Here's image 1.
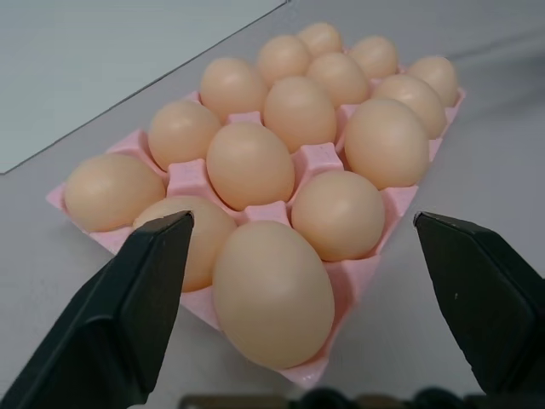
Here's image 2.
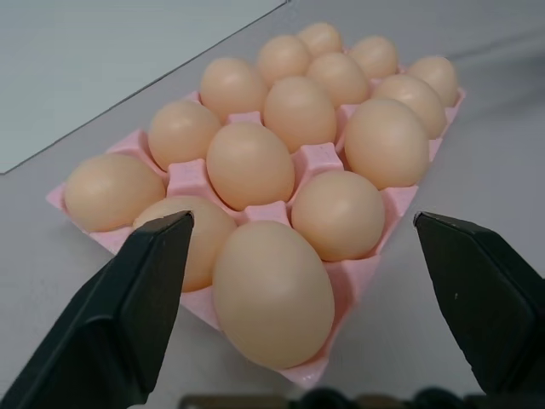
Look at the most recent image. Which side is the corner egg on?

Right

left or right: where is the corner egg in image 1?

Right

